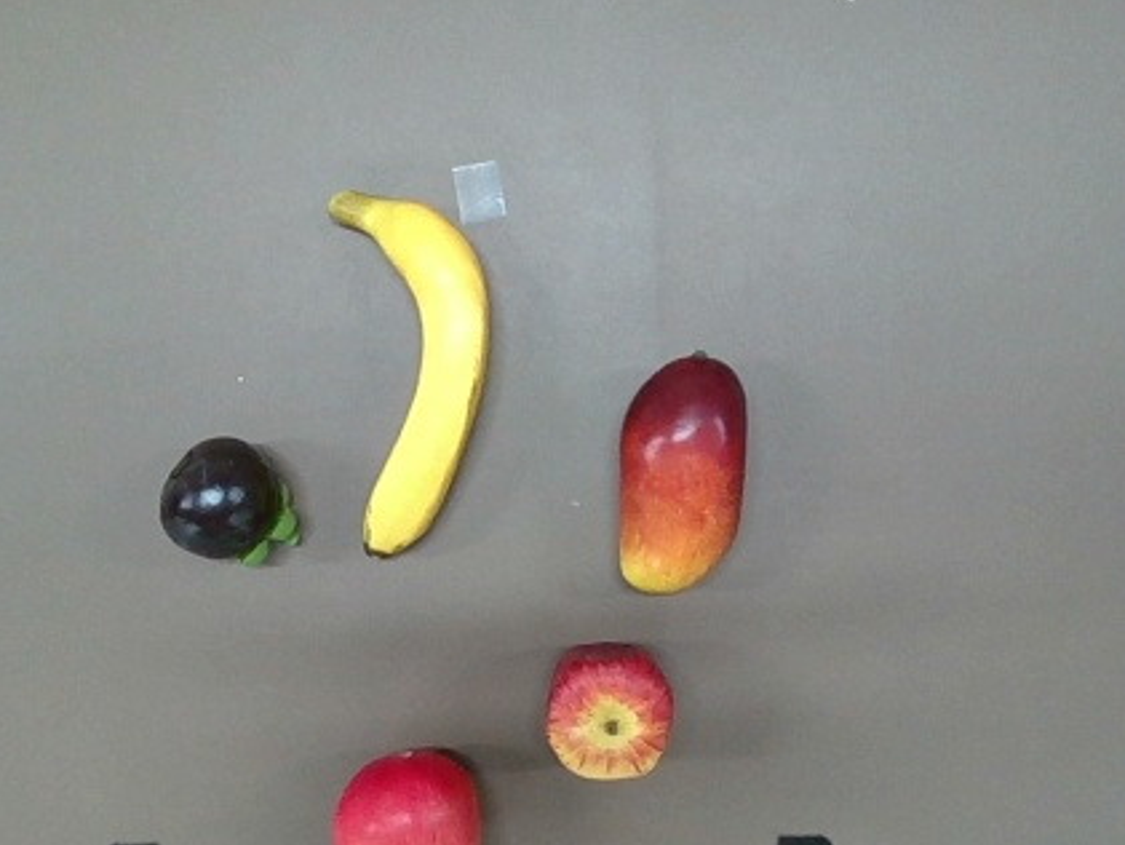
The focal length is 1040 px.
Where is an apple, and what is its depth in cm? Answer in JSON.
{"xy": [607, 701], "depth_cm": 50.7}
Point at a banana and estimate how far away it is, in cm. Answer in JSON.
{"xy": [436, 260], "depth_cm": 51.8}
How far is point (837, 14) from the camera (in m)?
0.53
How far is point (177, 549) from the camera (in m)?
0.57
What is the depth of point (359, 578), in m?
0.57
